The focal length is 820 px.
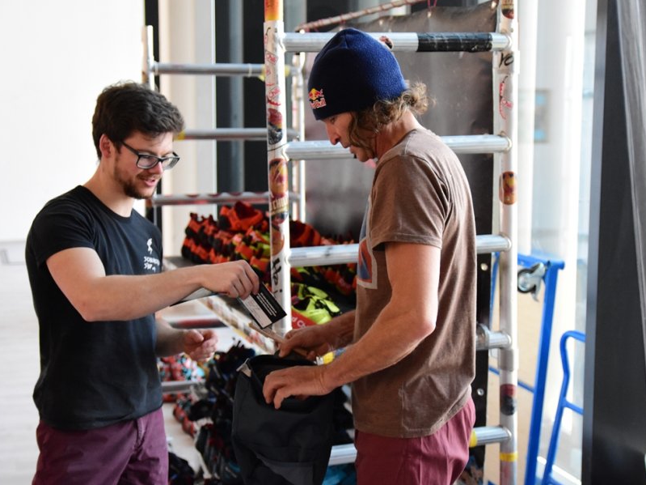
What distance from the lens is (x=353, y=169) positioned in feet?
11.7

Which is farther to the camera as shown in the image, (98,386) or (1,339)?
(1,339)

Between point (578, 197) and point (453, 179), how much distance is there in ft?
5.75

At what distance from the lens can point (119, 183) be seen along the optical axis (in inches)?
81.0

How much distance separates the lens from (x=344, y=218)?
3721 millimetres

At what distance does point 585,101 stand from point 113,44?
8.75 metres

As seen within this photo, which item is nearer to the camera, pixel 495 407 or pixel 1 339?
pixel 495 407

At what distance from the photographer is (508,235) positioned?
2.39 meters

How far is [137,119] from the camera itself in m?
2.01

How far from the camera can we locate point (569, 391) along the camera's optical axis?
3.22 metres

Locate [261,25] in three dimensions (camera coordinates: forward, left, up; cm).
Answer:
(478, 36, 126)

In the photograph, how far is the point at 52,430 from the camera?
6.70 ft

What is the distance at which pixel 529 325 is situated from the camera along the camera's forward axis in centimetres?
333

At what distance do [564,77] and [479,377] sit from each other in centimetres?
125

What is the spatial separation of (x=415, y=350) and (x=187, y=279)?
557 millimetres

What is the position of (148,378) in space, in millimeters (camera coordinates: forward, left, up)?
(2135, 454, -353)

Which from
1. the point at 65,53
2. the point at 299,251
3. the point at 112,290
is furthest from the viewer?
the point at 65,53

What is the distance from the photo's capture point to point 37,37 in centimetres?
1032

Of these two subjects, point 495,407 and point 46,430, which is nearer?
point 46,430

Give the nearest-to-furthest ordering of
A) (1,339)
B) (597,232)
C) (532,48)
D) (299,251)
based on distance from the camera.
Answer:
(299,251) < (597,232) < (532,48) < (1,339)

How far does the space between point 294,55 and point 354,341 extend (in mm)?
2621

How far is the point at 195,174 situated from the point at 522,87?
5.47 meters

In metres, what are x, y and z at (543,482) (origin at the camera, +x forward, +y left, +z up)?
(3.08, -0.83, -0.90)
